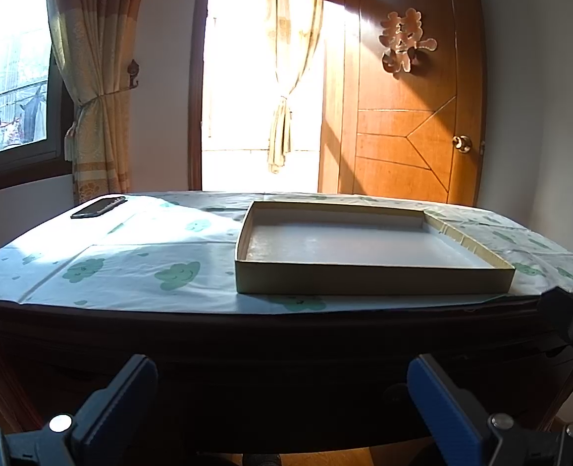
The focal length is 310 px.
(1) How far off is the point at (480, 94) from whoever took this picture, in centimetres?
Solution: around 87.1 cm
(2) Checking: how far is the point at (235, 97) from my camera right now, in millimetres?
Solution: around 2839 mm
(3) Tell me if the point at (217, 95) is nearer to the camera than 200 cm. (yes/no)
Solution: no
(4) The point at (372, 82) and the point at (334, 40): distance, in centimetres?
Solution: around 43.0 cm
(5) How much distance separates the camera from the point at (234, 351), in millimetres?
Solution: around 221 mm
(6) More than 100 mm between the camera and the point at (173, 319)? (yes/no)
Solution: yes
